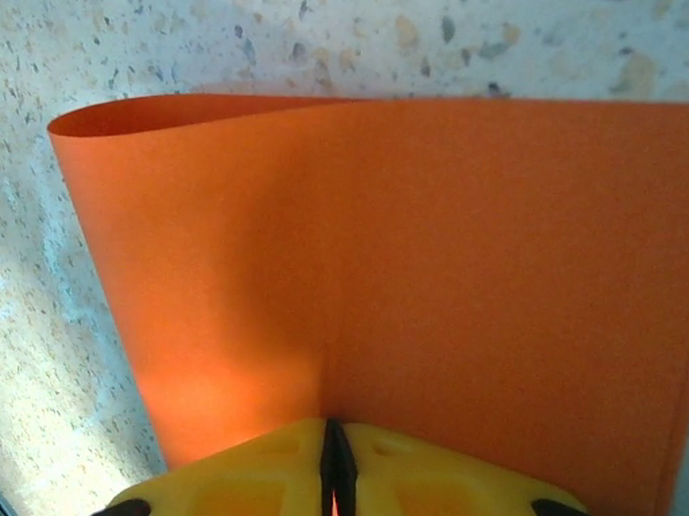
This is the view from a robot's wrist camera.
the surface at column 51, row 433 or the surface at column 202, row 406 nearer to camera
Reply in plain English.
The surface at column 202, row 406 is closer.
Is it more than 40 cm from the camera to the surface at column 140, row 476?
No.
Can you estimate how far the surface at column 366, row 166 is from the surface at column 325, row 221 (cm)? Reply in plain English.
1.1 cm or so.
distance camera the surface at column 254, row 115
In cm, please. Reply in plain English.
Roughly 7.2 cm.
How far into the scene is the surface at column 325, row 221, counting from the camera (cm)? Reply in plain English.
Maybe 7.5 cm.
